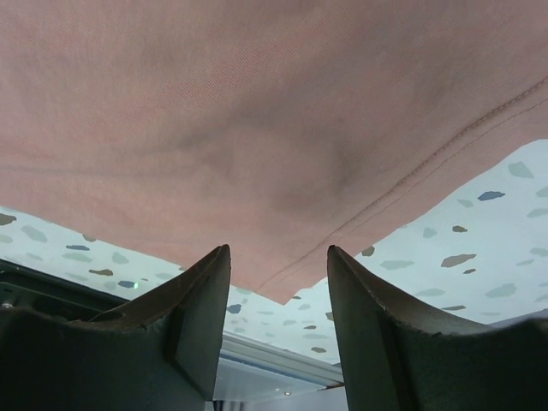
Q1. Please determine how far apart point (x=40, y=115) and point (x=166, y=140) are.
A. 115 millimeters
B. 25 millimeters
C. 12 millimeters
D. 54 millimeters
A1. D. 54 millimeters

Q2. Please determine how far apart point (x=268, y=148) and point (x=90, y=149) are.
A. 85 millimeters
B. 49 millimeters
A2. A. 85 millimeters

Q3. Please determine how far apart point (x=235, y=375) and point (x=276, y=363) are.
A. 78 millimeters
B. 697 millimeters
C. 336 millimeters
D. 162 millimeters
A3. A. 78 millimeters

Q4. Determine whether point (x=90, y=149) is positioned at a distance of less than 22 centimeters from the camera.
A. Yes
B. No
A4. A. Yes

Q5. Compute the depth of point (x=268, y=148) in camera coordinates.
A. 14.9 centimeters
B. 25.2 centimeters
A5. A. 14.9 centimeters

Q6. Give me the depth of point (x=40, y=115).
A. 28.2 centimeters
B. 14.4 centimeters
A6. B. 14.4 centimeters

